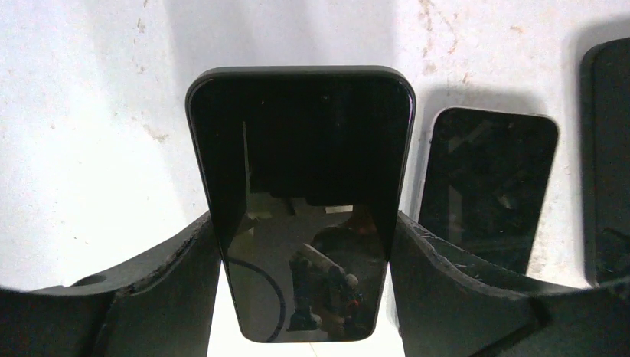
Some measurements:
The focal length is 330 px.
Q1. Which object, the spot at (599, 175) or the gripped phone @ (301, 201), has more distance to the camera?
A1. The spot at (599, 175)

